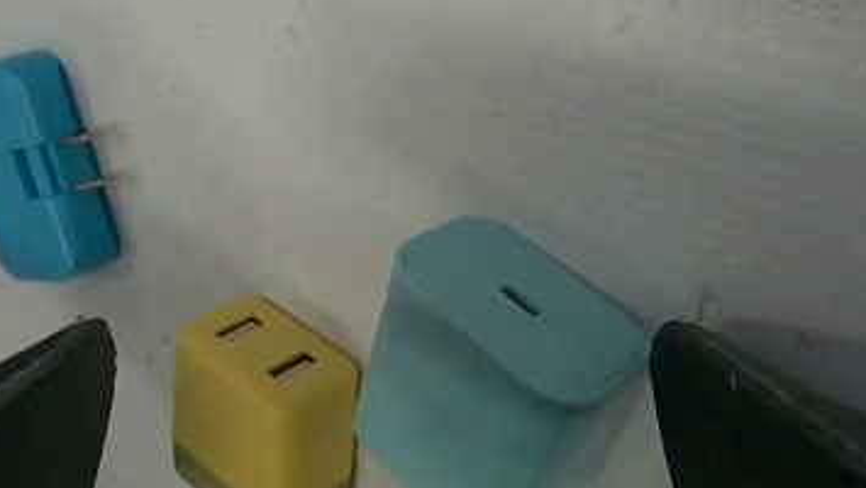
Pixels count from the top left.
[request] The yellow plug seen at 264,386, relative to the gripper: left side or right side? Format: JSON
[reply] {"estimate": "left"}
